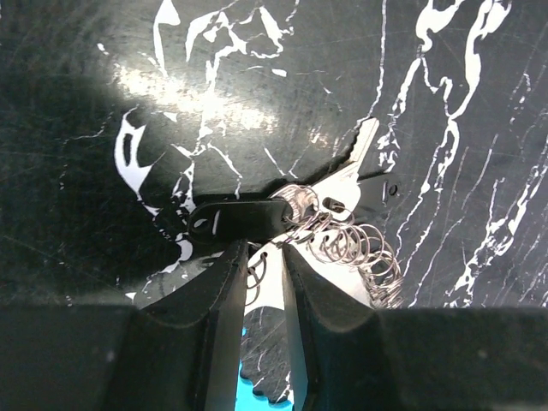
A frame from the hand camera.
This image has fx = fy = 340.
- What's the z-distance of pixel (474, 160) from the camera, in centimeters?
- Looks like 22.0 centimeters.
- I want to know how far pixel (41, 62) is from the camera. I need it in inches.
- Pixel (41, 62) sits about 3.8 inches away.
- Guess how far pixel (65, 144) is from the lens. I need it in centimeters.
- Pixel (65, 144) sits about 10.7 centimeters away.
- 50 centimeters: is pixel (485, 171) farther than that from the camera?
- No
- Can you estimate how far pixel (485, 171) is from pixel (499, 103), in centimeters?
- That's roughly 4.7 centimeters.
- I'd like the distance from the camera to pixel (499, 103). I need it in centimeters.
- Maybe 20.8 centimeters.
